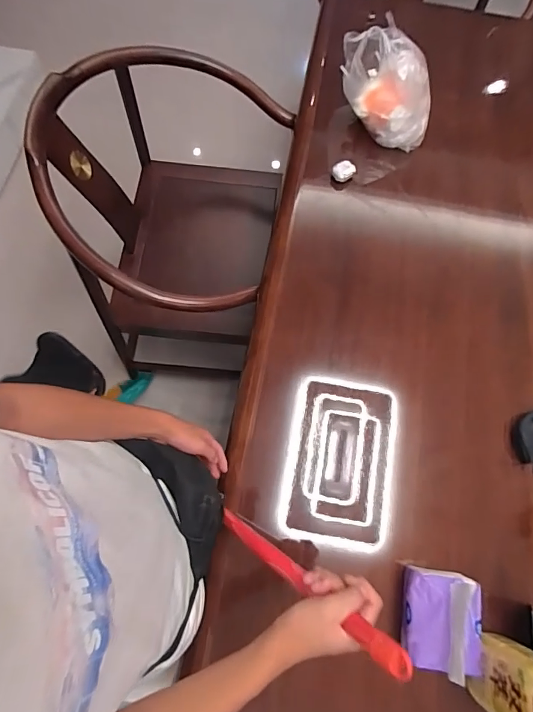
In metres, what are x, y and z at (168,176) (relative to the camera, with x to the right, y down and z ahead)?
(-0.289, -0.528, 1.242)

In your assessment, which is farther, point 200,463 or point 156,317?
point 156,317

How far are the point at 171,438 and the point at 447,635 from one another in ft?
1.55

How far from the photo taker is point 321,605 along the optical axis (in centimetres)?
45.0

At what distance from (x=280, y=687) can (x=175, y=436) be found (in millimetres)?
498

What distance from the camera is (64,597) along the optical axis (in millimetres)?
249

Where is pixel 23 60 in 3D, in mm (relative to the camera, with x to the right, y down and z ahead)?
(-984, -1193, 1708)

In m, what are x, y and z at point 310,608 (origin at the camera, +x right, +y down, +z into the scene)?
(0.047, 0.269, 0.452)

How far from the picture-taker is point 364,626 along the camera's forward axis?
0.43 metres

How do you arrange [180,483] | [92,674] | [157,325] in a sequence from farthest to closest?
[157,325], [180,483], [92,674]

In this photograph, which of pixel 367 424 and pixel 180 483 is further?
pixel 367 424

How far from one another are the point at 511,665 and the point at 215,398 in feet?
5.05

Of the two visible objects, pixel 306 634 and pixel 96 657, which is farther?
pixel 306 634

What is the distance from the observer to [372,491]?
2.51m

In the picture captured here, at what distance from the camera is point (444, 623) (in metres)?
0.59

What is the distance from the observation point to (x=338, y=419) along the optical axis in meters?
2.54

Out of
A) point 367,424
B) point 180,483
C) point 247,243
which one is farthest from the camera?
point 367,424

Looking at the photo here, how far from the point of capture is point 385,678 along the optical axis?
760 mm

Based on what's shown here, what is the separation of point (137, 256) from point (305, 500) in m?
1.85

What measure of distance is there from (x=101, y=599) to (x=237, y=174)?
1208mm

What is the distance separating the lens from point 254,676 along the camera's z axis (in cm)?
41.5

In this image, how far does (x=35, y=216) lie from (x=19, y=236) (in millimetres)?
96

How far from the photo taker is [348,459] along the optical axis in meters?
2.53
